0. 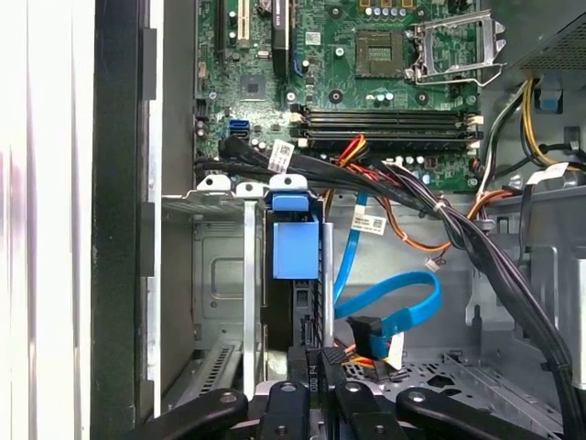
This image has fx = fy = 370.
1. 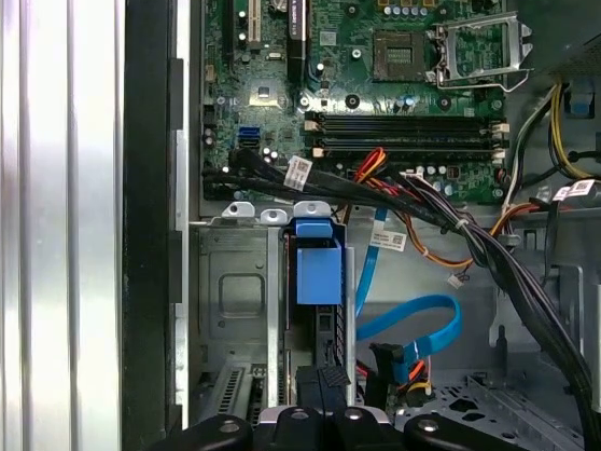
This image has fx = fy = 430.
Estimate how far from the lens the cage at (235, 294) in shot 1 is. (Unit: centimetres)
35.3
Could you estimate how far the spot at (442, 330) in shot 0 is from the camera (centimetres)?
32.8
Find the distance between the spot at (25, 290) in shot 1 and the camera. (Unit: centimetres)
35.1
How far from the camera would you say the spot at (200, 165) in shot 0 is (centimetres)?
27.5
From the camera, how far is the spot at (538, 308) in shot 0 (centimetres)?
20.6
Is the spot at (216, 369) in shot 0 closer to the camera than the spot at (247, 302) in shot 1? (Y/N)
Y
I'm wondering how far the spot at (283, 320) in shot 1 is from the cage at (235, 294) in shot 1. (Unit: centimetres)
15.4
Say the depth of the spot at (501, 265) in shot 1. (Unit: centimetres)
27.0
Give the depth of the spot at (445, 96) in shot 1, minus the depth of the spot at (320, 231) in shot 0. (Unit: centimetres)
16.9
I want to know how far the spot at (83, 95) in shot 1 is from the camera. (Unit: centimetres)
35.4
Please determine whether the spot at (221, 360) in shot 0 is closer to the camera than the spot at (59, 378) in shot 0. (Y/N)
Y
